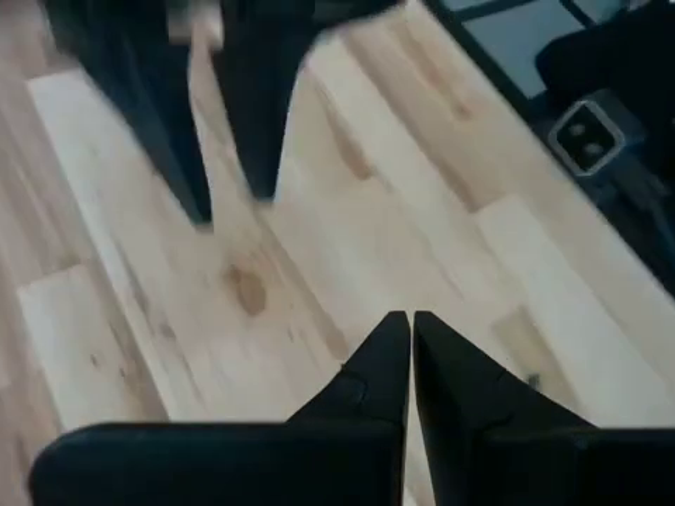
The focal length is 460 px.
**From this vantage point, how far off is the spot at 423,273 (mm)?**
roughly 287 millimeters

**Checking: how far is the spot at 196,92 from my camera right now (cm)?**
roughly 33.5 centimeters

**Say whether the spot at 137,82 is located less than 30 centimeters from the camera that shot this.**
yes

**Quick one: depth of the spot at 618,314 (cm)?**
roughly 28.9 centimeters

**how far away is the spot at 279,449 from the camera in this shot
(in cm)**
roughly 3.4 centimeters

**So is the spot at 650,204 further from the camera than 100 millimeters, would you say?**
yes

